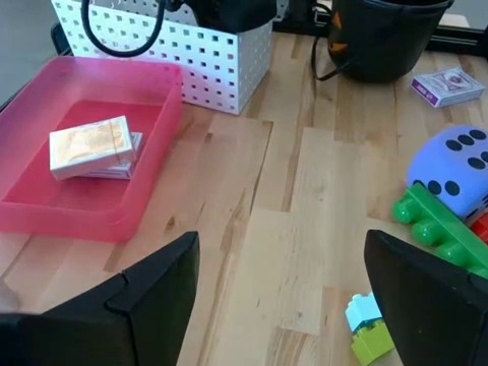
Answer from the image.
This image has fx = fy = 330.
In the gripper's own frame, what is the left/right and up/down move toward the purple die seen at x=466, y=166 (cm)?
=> right 19.9 cm, down 3.7 cm
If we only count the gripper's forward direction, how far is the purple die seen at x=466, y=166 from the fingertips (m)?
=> 0.216 m
